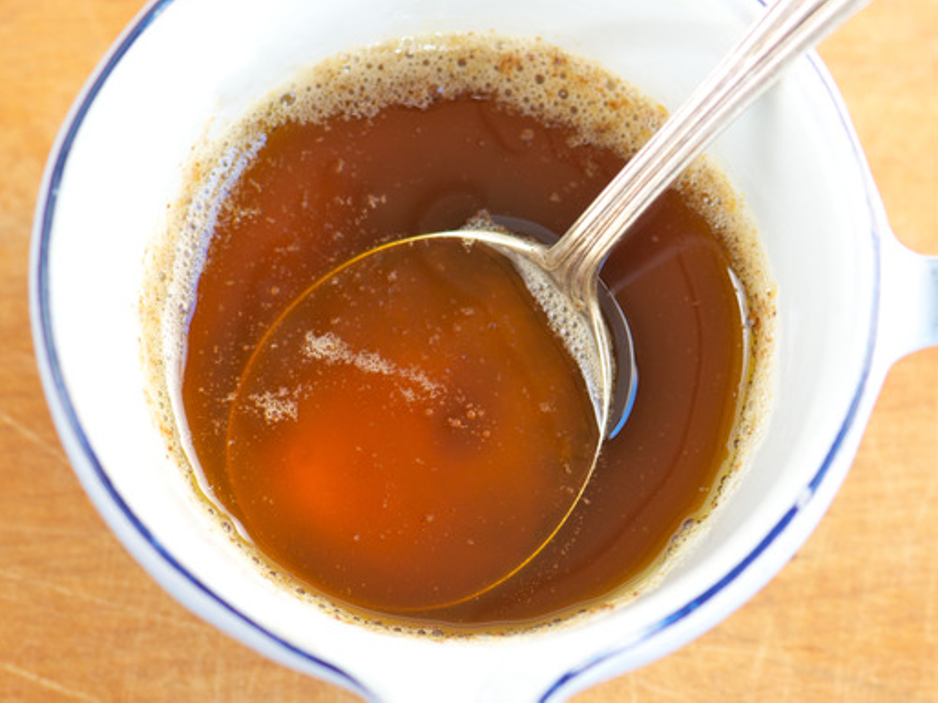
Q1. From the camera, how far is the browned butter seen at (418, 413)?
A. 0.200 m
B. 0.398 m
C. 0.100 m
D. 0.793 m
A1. A

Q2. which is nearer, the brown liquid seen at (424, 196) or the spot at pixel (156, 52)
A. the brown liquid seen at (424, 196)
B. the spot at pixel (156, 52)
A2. B

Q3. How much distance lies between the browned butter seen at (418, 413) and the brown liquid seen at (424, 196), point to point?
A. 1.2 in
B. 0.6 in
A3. A

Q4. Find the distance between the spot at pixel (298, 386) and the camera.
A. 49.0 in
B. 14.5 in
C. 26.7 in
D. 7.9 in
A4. D

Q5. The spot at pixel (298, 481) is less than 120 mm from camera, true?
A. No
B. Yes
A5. A

